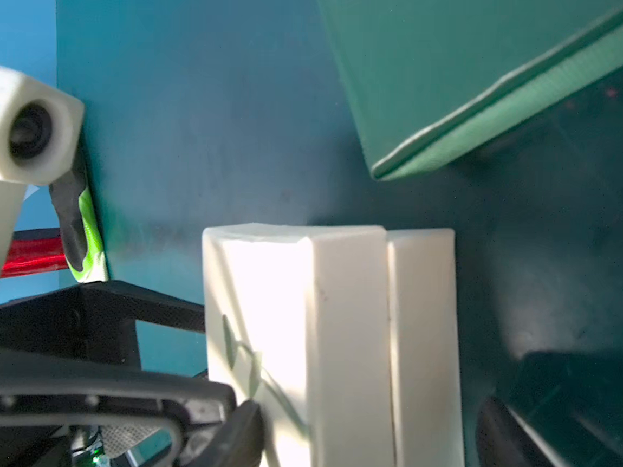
is it lined up with the plain white box located at 294,284 within 2 centimetres or not
Write 1 for yes and 0 for no.
=> 0
Work out how far the plain white box located at 294,284 is from the camera's viewpoint. Use centimeters.
=> Approximately 8.0 centimetres.
